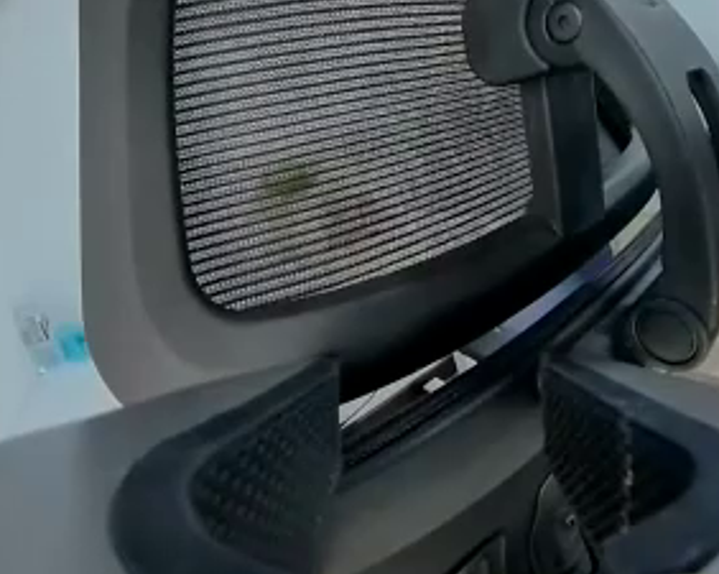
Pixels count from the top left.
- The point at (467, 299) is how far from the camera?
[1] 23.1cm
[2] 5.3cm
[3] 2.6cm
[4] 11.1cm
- 4
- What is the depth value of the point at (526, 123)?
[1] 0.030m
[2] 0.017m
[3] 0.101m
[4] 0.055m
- 3
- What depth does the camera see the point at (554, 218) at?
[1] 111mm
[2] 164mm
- 1
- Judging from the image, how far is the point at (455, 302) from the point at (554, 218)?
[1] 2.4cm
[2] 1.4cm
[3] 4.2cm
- 3
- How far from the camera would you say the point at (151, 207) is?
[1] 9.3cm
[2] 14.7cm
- 1
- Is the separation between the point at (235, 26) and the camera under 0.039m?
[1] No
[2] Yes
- 1
